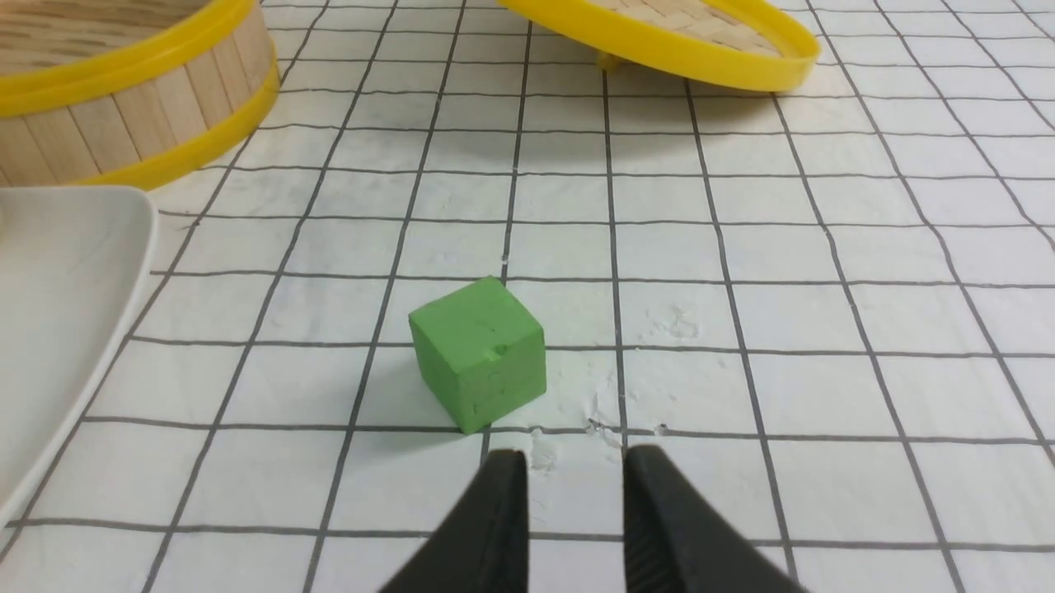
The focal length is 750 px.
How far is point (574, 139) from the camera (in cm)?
39.8
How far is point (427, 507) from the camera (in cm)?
24.0
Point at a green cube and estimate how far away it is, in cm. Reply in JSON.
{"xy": [474, 328], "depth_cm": 24.7}
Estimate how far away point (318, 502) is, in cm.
24.2
